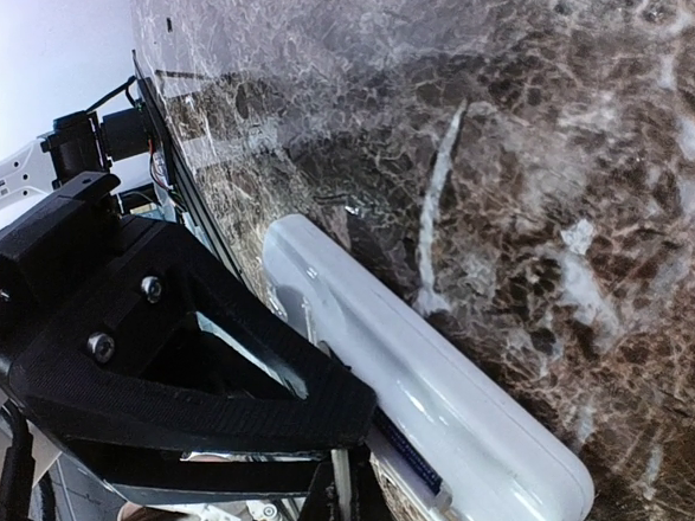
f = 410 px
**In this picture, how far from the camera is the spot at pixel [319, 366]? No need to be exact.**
9 cm

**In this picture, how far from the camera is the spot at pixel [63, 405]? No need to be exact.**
7 cm

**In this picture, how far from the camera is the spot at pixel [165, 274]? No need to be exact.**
10 cm

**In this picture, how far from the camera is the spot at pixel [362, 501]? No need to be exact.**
7 cm

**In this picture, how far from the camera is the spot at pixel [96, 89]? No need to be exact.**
55 cm

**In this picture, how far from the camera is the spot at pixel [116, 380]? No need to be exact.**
7 cm

